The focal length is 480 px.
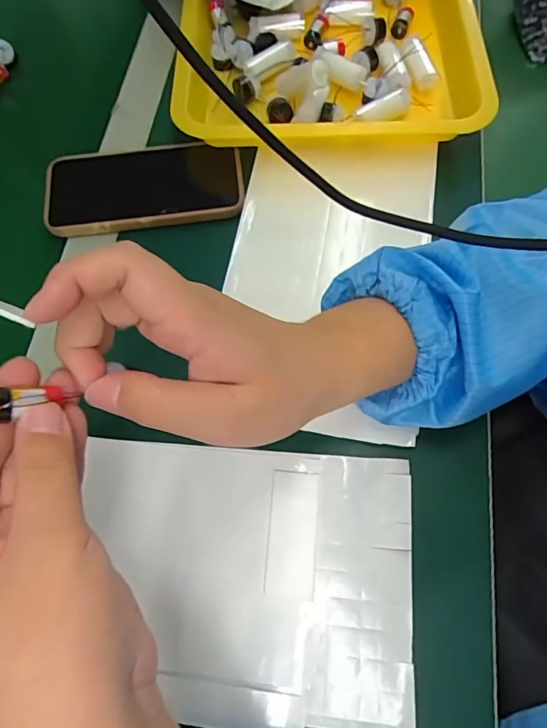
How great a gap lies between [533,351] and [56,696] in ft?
0.881

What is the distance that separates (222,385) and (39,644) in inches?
4.41

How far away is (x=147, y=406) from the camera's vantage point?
8.15 inches

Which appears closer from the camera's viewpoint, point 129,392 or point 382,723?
point 129,392

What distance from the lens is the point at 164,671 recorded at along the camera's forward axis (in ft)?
0.902

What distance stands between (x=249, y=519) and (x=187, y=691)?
99mm

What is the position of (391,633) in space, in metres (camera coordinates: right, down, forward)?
(0.069, 0.158, 0.278)

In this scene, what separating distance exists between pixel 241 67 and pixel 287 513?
0.394m

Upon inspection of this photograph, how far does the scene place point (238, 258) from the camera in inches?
14.44

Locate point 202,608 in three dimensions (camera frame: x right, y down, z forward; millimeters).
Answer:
(-43, 148, 288)

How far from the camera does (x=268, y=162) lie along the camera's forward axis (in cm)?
42.3

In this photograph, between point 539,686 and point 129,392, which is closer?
point 129,392

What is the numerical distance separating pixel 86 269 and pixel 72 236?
24.1cm

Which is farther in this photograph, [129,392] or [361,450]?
[361,450]

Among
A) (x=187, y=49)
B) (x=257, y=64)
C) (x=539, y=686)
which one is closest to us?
(x=187, y=49)

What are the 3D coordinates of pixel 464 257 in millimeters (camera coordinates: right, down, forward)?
(104, -58, 260)

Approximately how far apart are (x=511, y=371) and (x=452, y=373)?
32mm

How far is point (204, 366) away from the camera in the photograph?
20.6cm

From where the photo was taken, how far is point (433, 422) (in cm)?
29.6

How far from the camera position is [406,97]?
1.321ft

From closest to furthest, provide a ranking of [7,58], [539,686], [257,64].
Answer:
1. [539,686]
2. [257,64]
3. [7,58]

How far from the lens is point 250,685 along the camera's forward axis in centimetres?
27.1

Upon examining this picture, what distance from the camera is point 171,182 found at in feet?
1.369
